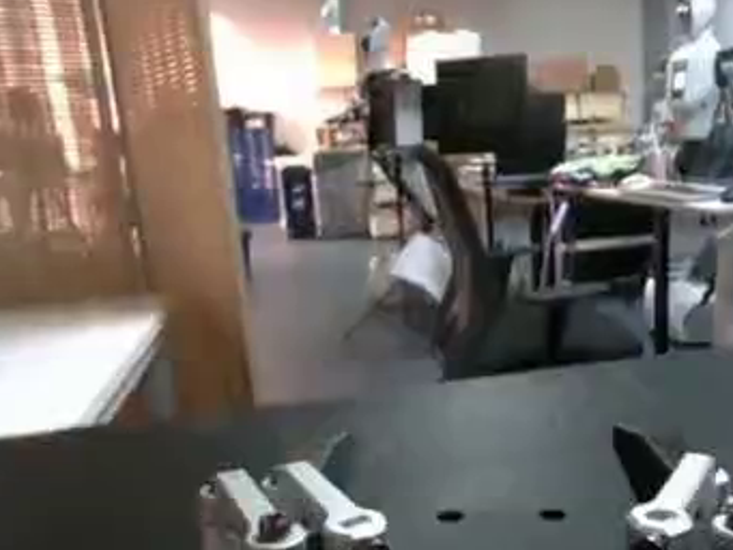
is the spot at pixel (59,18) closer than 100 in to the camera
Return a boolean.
True
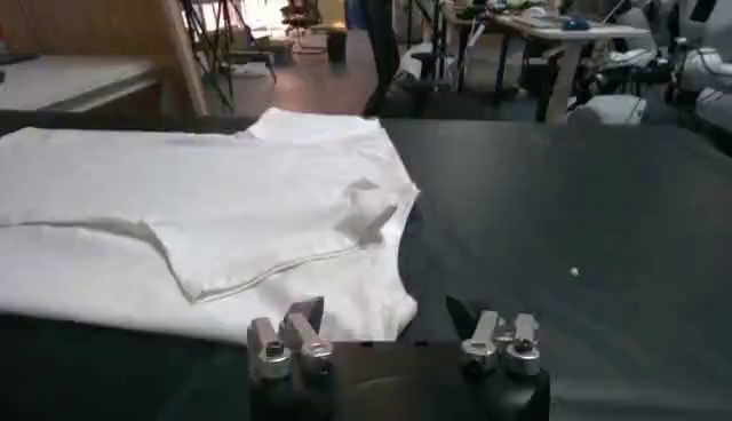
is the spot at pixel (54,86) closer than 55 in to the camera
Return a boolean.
True
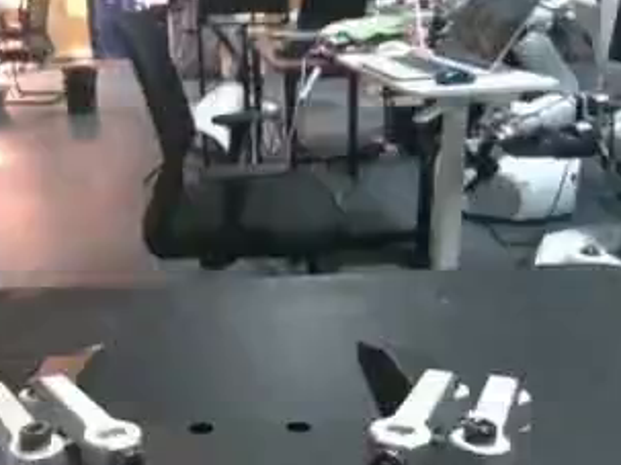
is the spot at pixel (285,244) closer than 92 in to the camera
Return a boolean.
True
